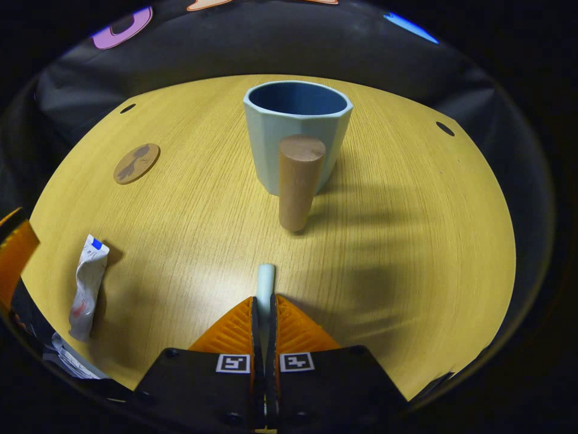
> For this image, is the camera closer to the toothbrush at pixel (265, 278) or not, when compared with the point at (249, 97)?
nope
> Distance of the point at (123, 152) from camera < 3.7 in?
nope
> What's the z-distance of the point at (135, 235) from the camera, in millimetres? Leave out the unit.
165
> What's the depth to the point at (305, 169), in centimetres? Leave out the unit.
8.9
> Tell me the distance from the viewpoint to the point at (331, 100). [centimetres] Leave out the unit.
13.5
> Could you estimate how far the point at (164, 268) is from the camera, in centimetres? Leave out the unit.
15.0
